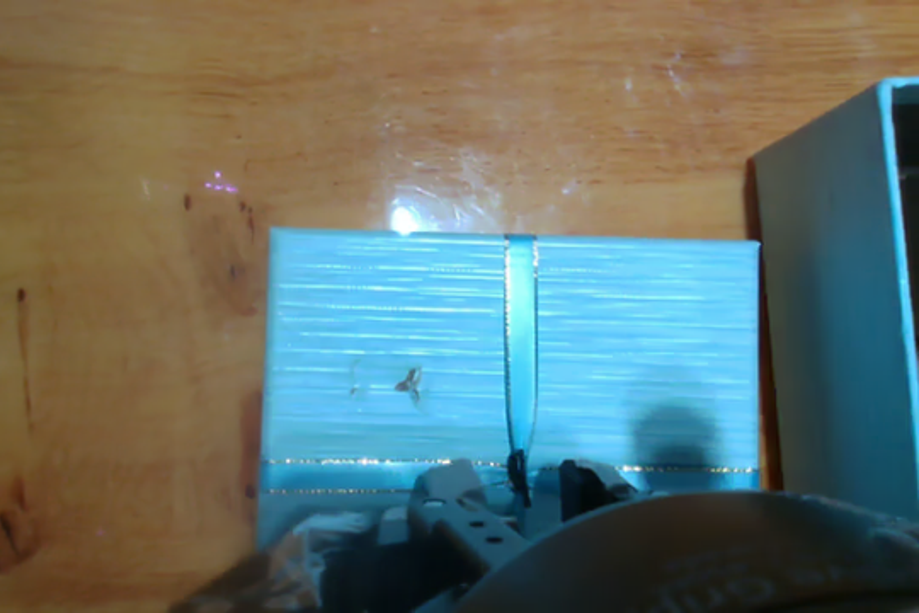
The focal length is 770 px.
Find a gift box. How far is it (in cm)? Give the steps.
Location: (467, 346)
Endpoints: (266, 386), (756, 386)
Size in pixels = 756 - 266 = 490 px
Actual size: about 14.8 cm
Distance = focal length * actual size / size in pixels = 770 * 14.8 / 490 = 23.3 cm
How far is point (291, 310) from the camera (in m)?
0.24
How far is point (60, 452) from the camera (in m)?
0.27
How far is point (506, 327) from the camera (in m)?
0.23
